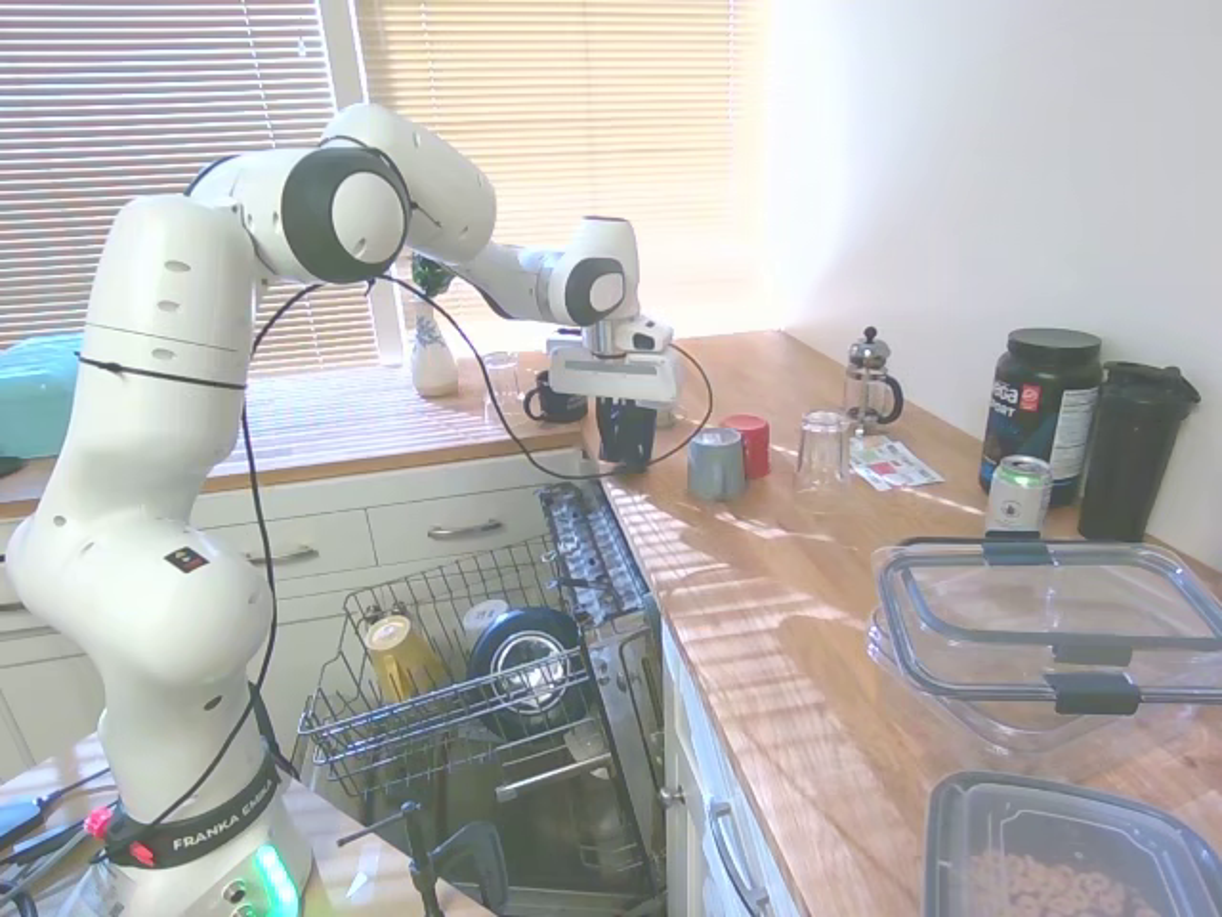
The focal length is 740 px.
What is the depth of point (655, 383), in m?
1.050
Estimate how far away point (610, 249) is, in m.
0.958
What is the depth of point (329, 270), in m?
0.578
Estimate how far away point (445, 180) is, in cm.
69.2
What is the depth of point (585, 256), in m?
0.924
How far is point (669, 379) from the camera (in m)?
1.035
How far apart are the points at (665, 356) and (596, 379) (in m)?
0.116
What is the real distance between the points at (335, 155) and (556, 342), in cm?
55.7
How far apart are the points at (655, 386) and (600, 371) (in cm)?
8.5
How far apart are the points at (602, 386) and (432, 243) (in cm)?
40.2
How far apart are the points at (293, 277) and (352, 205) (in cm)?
10.0
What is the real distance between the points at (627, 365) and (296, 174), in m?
0.572
